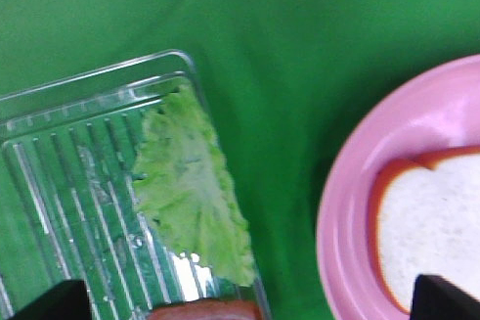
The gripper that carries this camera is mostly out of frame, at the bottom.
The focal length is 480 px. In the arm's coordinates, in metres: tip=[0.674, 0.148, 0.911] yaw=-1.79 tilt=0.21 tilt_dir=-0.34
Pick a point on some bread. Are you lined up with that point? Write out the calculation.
Bread: pixel (471, 215)
Spot straight below the gripper: (237, 203)
Gap right in the image ~ 0.134 m
Gap up in the image ~ -0.009 m
Image right, in the arm's axes = (cos(yaw), sin(yaw)) = (cos(-1.79), sin(-1.79)) = (-0.217, -0.976)
Image up, in the arm's axes = (-sin(yaw), cos(yaw)) = (0.976, -0.217)
Move = gap right * image right + gap up * image up = 0.134 * (-0.217, -0.976) + (-0.009) * (0.976, -0.217) = (-0.038, -0.129) m
Goal = tip + move = (0.674, 0.148) + (-0.038, -0.129) = (0.636, 0.019) m
Length of the move = sqrt((-0.038)**2 + (-0.129)**2) = 0.134 m
Lined up (within 0.02 m)? 0.134 >= 0.02, so no
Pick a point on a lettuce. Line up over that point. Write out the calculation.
Lettuce: pixel (185, 185)
Spot straight below the gripper: (237, 203)
Gap right in the image ~ -0.031 m
Gap up in the image ~ 0.002 m
Image right, in the arm's axes = (cos(yaw), sin(yaw)) = (cos(-1.79), sin(-1.79)) = (-0.217, -0.976)
Image up, in the arm's axes = (-sin(yaw), cos(yaw)) = (0.976, -0.217)
Move = gap right * image right + gap up * image up = -0.031 * (-0.217, -0.976) + 0.002 * (0.976, -0.217) = (0.009, 0.030) m
Goal = tip + move = (0.674, 0.148) + (0.009, 0.030) = (0.683, 0.178) m
Length of the move = sqrt(0.009**2 + 0.030**2) = 0.031 m
Lined up before the move (within 0.02 m)? 0.031 >= 0.02, so no
